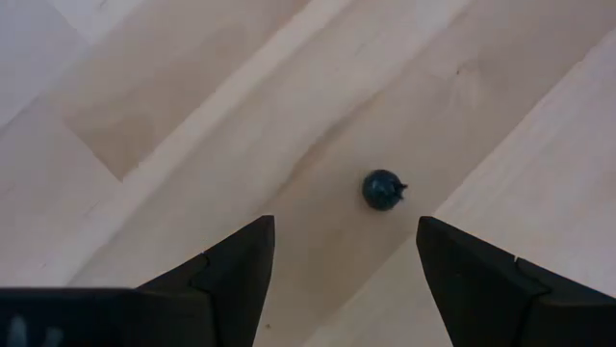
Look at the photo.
Before I do anything, I need to know how wide the dark berry is. [m]
0.017 metres
Camera-to-dark berry range? [m]
0.125 metres
